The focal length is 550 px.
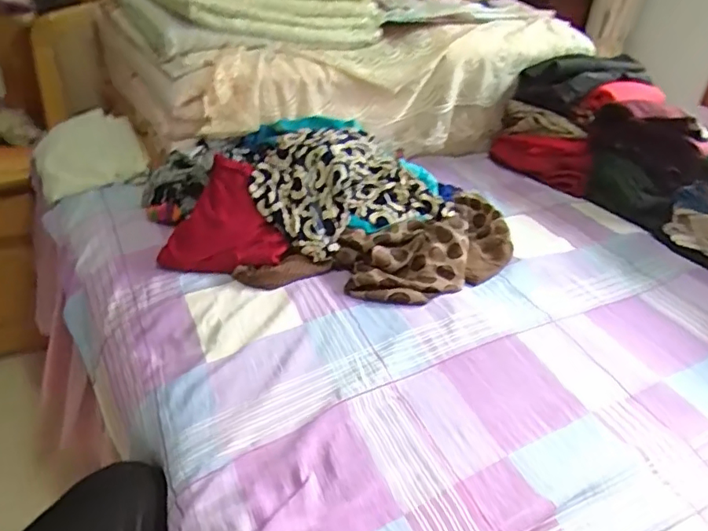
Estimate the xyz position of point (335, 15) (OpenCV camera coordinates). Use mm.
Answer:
(-39, -519, 1143)

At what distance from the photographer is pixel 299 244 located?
88.5cm

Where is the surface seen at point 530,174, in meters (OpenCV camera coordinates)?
(0.436, -0.225, 1.367)

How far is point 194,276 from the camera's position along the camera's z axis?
2.752 feet

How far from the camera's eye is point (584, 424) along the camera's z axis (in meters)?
0.671

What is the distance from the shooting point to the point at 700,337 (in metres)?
0.853

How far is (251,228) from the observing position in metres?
0.878

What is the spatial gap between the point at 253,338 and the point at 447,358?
263mm

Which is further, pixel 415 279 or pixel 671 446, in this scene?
pixel 415 279

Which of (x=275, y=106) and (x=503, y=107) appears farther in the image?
(x=503, y=107)

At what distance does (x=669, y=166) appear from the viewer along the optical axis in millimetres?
1090

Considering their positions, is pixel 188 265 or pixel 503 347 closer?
pixel 503 347

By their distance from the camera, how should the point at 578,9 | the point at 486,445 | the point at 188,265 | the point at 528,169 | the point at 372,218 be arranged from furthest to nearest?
the point at 578,9 > the point at 528,169 > the point at 372,218 > the point at 188,265 > the point at 486,445

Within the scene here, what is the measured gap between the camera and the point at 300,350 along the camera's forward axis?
0.729m

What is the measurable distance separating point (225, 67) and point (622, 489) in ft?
2.897

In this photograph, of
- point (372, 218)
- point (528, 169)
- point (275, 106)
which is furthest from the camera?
point (528, 169)

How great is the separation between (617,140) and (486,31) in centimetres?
37.9

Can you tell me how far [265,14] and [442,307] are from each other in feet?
2.052

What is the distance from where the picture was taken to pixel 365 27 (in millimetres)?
1165

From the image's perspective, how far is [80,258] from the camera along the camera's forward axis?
2.970 feet

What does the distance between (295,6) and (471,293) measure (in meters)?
0.648

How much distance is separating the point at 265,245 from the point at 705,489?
0.656m

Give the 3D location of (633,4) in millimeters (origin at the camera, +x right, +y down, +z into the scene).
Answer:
(848, -792, 1671)
